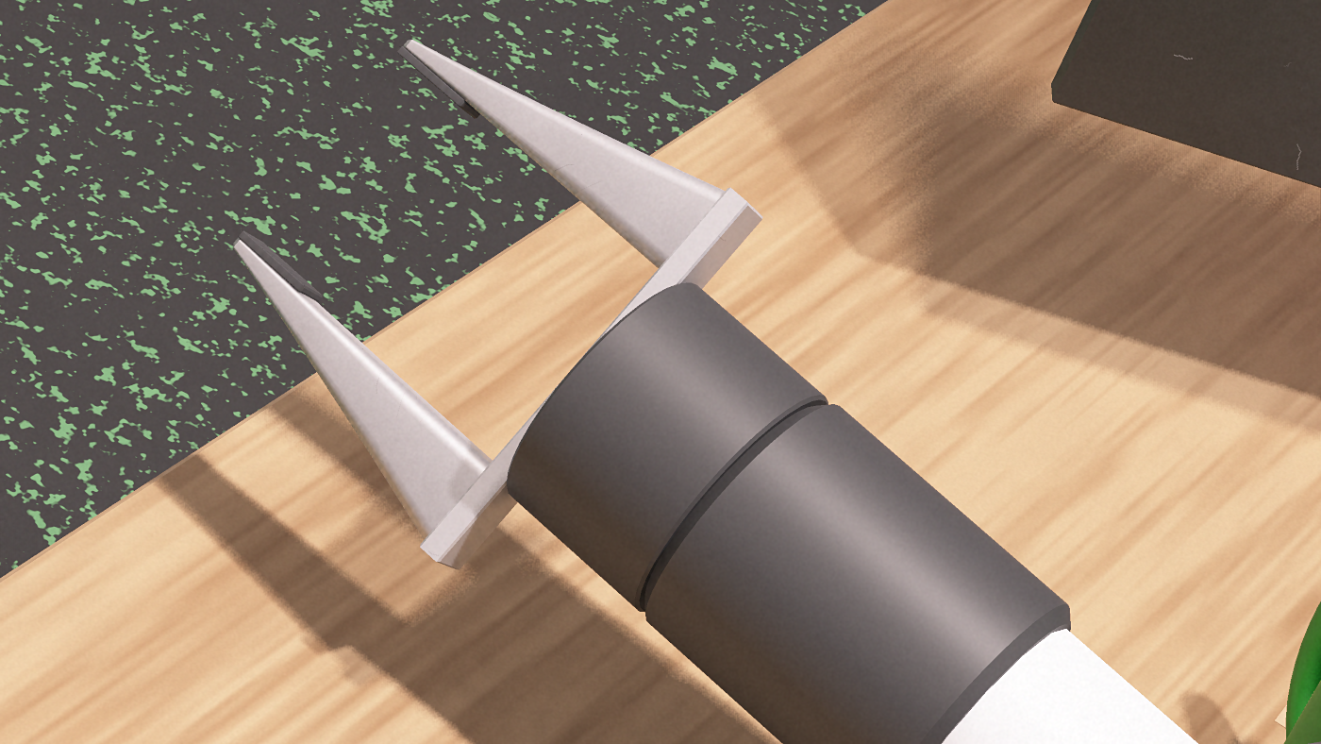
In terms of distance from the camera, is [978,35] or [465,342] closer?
[465,342]

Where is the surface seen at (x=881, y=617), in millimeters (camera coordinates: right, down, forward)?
(46, 52, 914)

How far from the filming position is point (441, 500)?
0.961 m

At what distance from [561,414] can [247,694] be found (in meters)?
0.101

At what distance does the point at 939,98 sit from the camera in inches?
50.21

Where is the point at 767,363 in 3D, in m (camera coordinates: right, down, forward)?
(0.023, -0.002, 0.946)

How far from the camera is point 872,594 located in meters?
0.915

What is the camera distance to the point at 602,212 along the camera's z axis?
3.164ft

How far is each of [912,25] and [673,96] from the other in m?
1.570

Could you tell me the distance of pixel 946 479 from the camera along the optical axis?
3.701 feet

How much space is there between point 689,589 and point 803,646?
29 millimetres

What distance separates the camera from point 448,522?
37.78 inches

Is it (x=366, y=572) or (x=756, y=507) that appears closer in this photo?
(x=756, y=507)

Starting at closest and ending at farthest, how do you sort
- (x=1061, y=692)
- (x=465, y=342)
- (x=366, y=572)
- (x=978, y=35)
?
(x=1061, y=692)
(x=366, y=572)
(x=465, y=342)
(x=978, y=35)

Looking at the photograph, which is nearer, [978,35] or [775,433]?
[775,433]

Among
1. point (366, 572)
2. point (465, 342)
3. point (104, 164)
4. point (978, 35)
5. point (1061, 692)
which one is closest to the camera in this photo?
point (1061, 692)

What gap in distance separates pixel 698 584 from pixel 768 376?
4.9 centimetres

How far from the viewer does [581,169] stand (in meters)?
0.966

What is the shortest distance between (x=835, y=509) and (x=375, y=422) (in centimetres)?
11.1

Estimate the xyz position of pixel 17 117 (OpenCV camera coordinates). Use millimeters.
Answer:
(-384, -152, 2603)

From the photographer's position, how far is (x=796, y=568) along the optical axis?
919 millimetres

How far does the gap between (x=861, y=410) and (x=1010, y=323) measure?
75 millimetres

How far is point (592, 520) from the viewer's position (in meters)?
0.939
